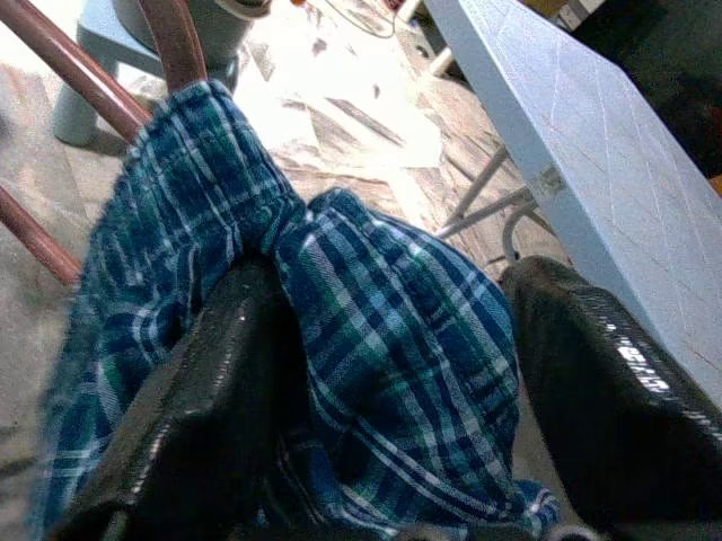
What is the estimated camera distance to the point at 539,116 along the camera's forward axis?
0.54m

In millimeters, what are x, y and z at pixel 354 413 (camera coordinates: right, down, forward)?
(-1, 25, 78)

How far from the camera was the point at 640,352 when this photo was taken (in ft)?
0.20

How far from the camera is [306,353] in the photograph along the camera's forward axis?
0.258 feet

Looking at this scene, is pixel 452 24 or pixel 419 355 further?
pixel 452 24

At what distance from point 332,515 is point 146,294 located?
5.2 cm

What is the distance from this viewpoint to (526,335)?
8.8 cm

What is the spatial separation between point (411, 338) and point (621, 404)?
1.28 inches

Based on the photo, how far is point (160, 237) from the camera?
3.40 inches

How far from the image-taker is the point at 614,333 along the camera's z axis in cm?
6.5

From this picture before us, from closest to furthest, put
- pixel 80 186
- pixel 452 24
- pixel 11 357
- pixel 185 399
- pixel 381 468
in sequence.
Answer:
pixel 185 399 < pixel 381 468 < pixel 452 24 < pixel 11 357 < pixel 80 186

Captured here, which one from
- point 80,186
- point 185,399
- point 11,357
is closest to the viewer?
point 185,399

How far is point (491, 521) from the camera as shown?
74mm

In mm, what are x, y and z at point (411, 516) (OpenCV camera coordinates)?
(8, 41, 75)

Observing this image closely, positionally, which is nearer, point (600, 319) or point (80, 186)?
point (600, 319)

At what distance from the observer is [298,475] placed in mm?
80

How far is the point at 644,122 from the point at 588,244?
65.2cm

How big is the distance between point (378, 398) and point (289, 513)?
0.03 metres

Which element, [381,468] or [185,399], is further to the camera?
[381,468]

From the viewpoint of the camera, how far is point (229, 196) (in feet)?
0.28

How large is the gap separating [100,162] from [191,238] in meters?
1.10

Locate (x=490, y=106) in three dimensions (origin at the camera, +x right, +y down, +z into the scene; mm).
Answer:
(157, -195, 553)

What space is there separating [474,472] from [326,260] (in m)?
0.04
